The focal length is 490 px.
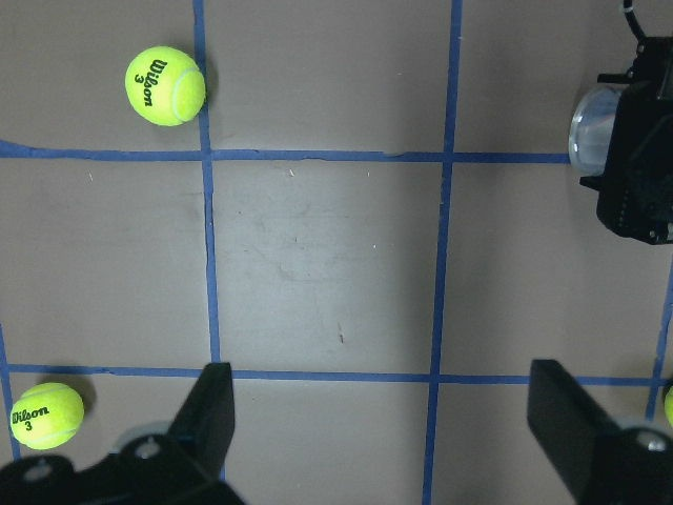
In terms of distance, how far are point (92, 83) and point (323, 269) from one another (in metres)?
0.29

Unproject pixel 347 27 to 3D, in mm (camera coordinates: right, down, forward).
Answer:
(2, -206, 455)

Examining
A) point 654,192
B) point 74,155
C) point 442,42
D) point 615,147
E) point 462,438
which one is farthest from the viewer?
point 462,438

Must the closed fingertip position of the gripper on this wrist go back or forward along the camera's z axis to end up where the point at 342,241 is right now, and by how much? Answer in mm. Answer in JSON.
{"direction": "forward", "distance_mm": 341}

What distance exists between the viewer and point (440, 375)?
531mm

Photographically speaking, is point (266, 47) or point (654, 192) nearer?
point (654, 192)

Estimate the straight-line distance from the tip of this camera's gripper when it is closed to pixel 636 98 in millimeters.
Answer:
314

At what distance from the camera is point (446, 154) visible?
47.8 centimetres

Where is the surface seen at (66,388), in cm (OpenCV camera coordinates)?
(-29.7, 14.7, 52.4)

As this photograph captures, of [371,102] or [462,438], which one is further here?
[462,438]

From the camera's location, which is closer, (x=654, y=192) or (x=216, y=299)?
(x=654, y=192)

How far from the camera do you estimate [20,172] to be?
0.49m

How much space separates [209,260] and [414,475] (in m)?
0.33

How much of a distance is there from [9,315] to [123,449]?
532mm

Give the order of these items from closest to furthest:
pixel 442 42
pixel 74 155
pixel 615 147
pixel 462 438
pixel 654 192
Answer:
pixel 654 192 < pixel 615 147 < pixel 442 42 < pixel 74 155 < pixel 462 438

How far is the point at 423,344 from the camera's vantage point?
1.717 feet

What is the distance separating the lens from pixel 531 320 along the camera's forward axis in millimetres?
515

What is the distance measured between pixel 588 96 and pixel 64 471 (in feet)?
1.62

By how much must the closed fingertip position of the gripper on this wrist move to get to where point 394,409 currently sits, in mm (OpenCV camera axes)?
(43, 136, 382)

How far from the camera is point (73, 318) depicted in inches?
20.65

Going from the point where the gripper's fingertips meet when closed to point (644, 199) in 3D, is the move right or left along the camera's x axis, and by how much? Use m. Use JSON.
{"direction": "right", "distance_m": 0.181}

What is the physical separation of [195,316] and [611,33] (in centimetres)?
49.1

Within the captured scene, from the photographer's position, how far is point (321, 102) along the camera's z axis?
0.47m

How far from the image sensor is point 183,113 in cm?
43.5

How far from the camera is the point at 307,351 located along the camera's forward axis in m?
0.53

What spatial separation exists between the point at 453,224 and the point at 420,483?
30.1 centimetres

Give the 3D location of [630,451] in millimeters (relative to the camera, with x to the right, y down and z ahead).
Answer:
(56, 39, 96)
